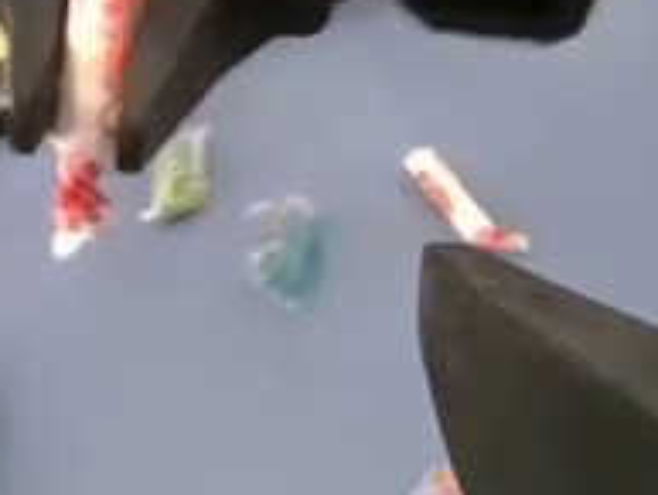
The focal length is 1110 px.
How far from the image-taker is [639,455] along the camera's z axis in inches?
3.19

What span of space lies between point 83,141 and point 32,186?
19.17 inches

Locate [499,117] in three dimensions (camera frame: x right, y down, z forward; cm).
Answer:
(7.5, -6.0, 52.6)

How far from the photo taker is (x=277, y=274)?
484 millimetres

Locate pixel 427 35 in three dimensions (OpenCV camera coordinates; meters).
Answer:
(0.050, -0.112, 0.597)

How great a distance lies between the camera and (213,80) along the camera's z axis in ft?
0.621

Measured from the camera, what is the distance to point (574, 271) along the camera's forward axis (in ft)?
1.458

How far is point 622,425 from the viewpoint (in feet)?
0.269

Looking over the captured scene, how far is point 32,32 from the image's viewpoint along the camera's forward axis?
164 mm

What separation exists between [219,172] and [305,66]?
0.087 m

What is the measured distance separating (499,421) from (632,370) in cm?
1.9

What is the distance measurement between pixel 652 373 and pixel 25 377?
46.3 cm

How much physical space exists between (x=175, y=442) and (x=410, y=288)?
0.113 meters

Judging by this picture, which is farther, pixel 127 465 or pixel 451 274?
pixel 127 465

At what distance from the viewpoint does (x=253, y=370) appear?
1.529ft

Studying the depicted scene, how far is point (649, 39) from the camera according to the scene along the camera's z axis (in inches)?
20.82

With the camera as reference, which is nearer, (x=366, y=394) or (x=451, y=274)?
(x=451, y=274)

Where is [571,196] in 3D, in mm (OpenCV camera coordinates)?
(94, -22, 474)

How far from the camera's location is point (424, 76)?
573mm

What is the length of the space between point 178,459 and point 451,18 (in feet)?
0.847
